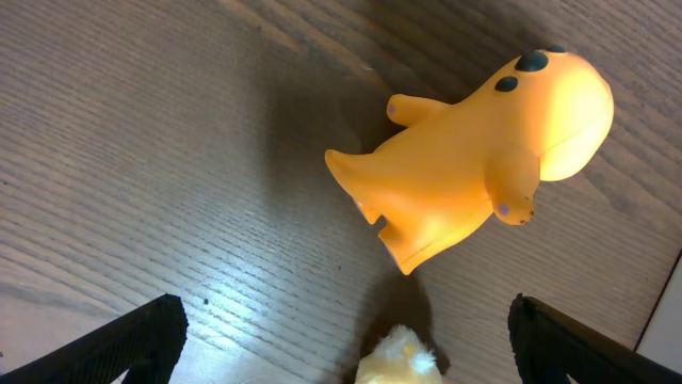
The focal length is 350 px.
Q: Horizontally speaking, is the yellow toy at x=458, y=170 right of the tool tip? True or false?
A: True
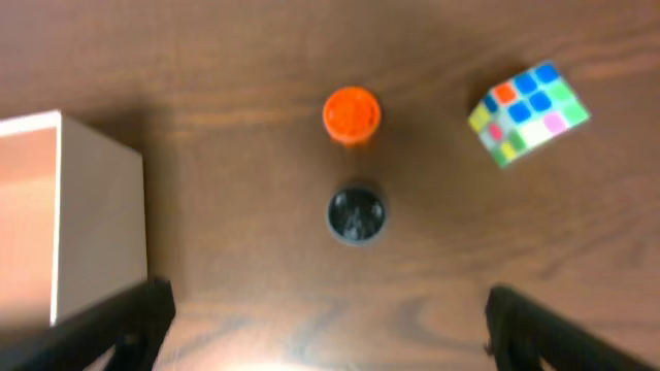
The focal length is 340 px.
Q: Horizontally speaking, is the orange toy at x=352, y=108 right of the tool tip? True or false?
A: True
